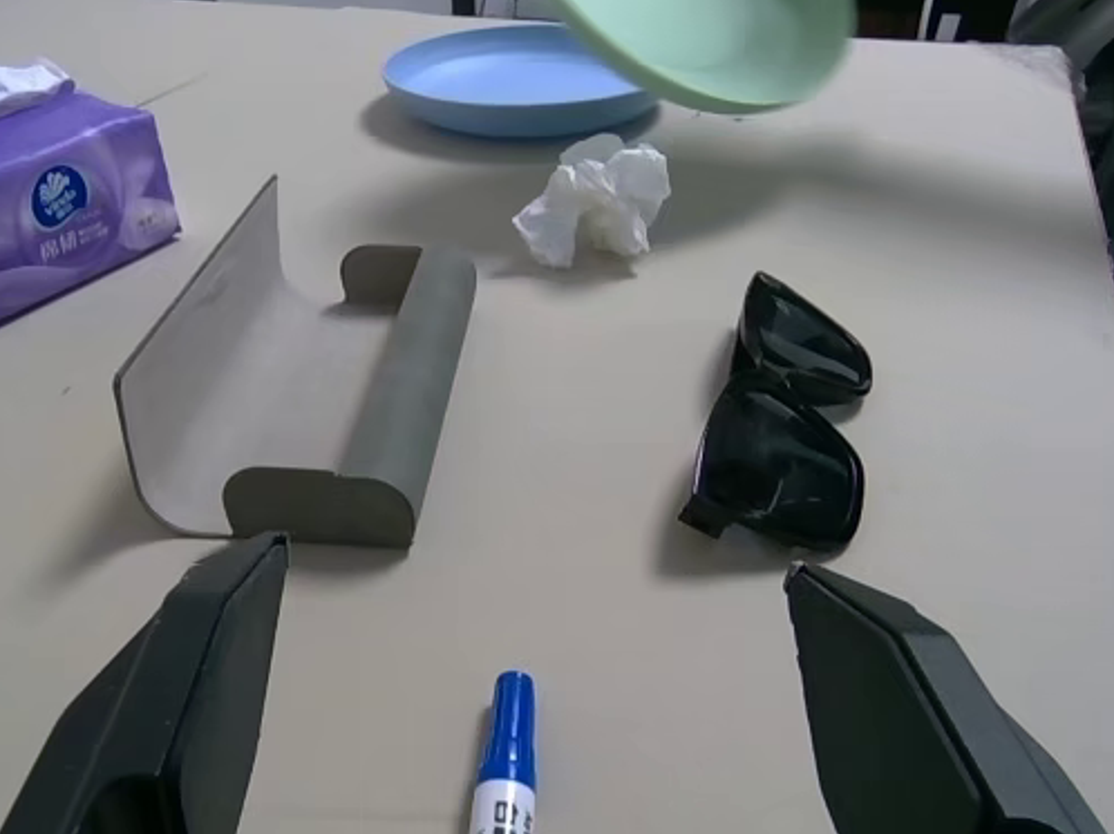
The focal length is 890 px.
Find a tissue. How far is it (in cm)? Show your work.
Location: (605, 193)
Edge pixels: (556, 266), (646, 146)
Size in pixels = √((646 − 556)² + (266 − 146)²) = 150 px
Physical size ≈ 6.4 cm
Distance = focal length × physical size ÷ size in pixels = 890 × 6.4 ÷ 150 = 38.0 cm
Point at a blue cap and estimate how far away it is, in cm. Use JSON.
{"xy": [511, 759], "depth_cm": 20.6}
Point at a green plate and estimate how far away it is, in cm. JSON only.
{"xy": [710, 50], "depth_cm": 45.1}
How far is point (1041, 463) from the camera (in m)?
0.295
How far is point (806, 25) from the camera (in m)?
0.467
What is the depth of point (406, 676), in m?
0.239
